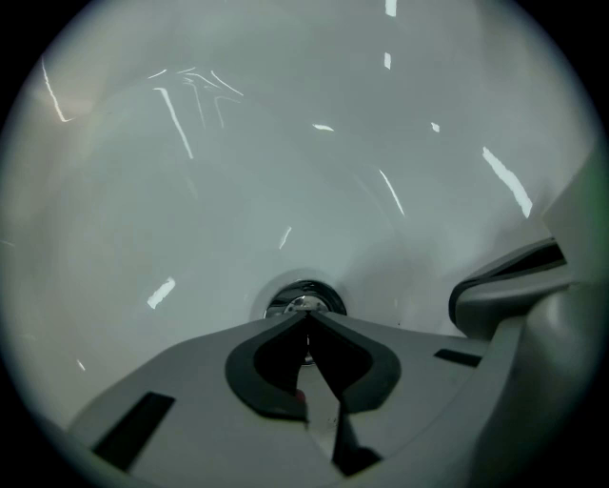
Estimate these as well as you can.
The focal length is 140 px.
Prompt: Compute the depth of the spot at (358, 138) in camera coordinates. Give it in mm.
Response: 139

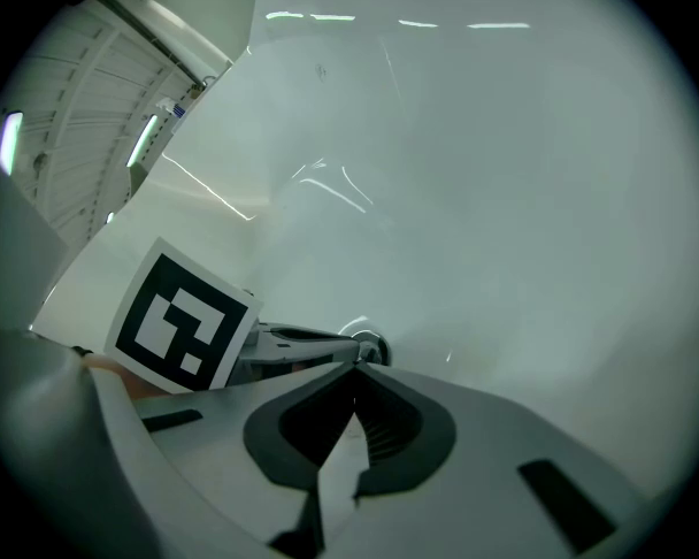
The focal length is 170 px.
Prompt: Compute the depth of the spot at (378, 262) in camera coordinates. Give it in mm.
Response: 232

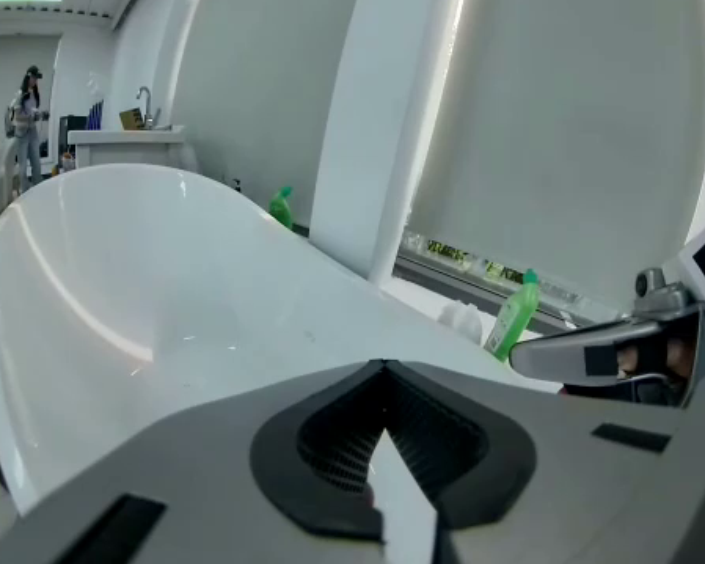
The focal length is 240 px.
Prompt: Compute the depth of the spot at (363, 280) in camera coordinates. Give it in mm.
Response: 517

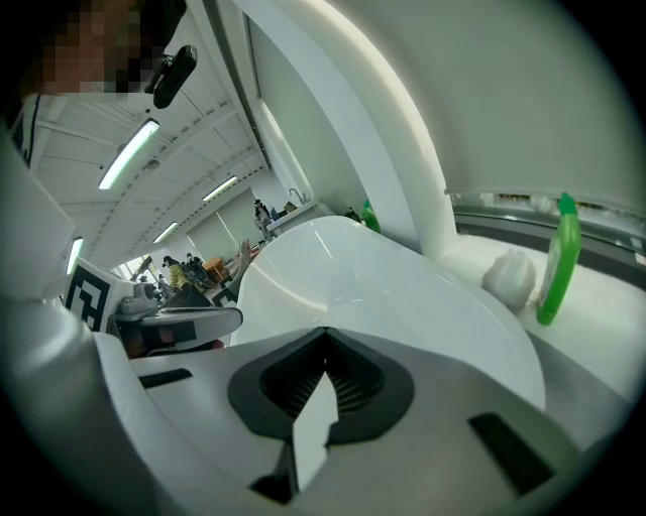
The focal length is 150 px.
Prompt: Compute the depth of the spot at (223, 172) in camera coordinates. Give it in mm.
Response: 3055

